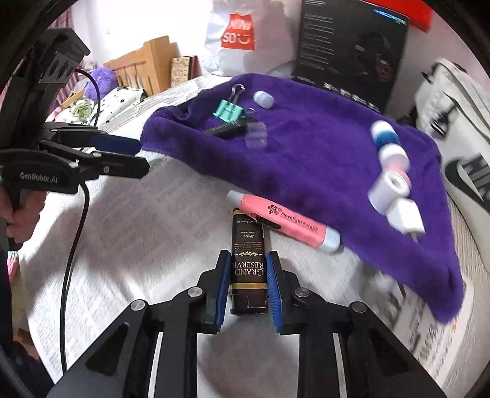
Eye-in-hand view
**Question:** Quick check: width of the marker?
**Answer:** 17 mm.

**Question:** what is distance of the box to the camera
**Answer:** 121 mm.

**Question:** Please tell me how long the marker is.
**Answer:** 90 mm.

